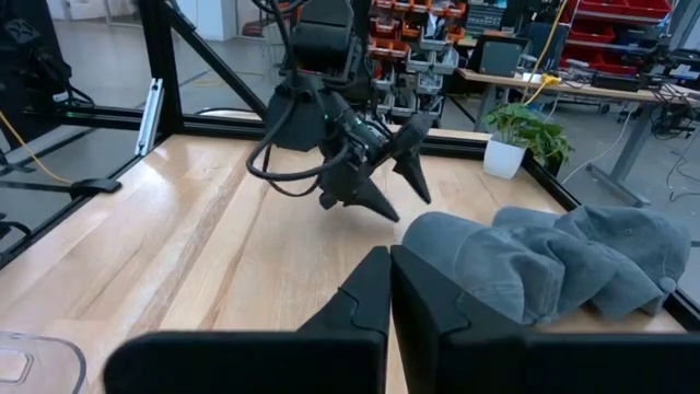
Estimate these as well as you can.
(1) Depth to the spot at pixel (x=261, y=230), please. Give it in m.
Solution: Somewhere near 0.463 m.
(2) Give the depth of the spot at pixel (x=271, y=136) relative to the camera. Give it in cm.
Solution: About 35.2 cm.
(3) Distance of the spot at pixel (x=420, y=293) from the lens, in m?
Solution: The camera is 0.072 m from the spot at pixel (x=420, y=293).
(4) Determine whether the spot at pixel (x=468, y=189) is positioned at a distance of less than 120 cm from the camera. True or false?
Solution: True
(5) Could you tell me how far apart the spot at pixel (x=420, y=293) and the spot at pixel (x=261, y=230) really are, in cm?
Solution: About 41.3 cm, straight-line.
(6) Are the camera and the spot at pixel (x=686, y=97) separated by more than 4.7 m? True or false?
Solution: False
